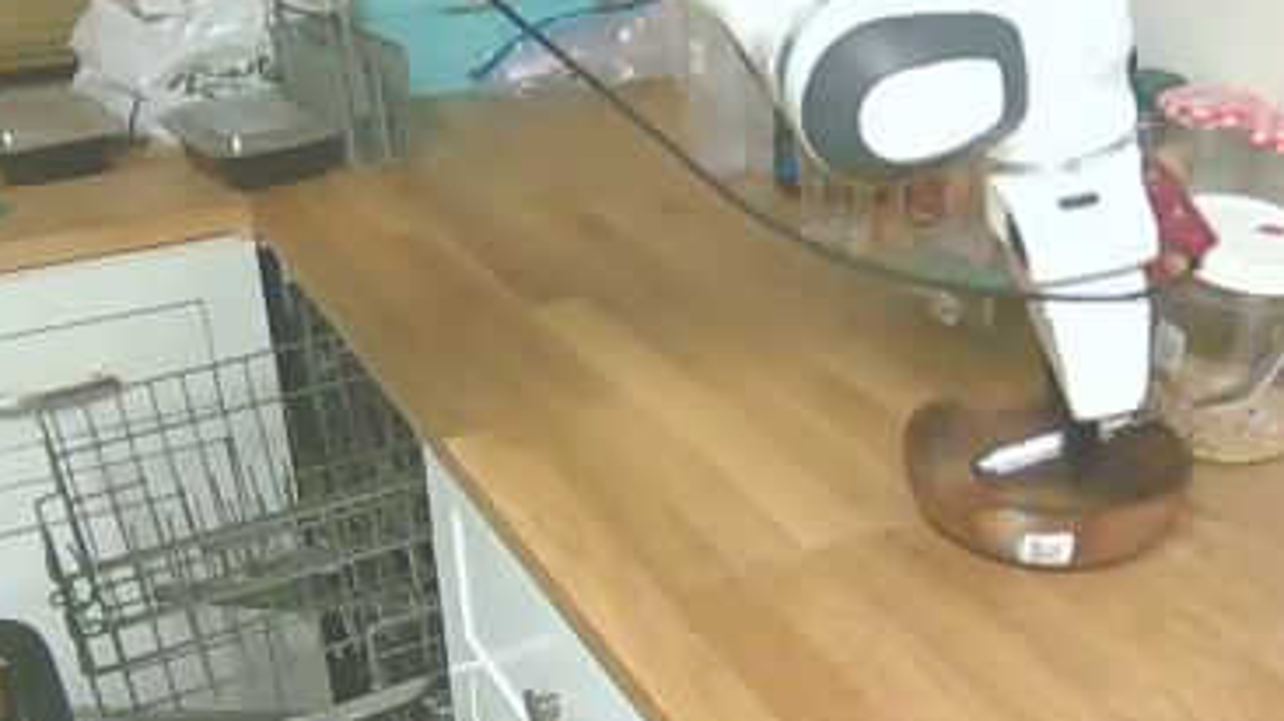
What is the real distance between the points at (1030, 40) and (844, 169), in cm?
10.3
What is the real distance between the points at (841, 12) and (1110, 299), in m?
0.19
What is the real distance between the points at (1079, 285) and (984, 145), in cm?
8.3
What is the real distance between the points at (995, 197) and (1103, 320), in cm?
8.6
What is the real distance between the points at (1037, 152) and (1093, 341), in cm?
9.7
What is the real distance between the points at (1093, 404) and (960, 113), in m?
0.16
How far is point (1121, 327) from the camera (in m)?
0.66
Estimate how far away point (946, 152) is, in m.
0.64
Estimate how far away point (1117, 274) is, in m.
0.66
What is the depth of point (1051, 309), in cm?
66.7
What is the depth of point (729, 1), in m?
0.71
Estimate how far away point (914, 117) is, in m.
0.63
